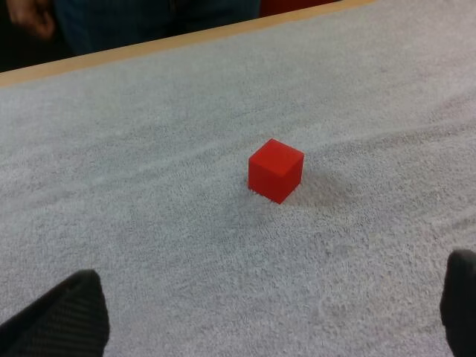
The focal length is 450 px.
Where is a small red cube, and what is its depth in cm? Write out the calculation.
Pixel: (275, 166)
Edge pixels: (262, 195), (287, 146)
Size in the image = sqrt((287 - 262)^2 + (195 - 146)^2) = 55 px
True size ≈ 5.2 cm
Depth = focal length * true size / size in the image = 450 * 5.2 / 55 = 42.5 cm
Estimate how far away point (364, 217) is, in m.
0.414
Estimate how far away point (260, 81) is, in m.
0.584
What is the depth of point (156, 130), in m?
0.514
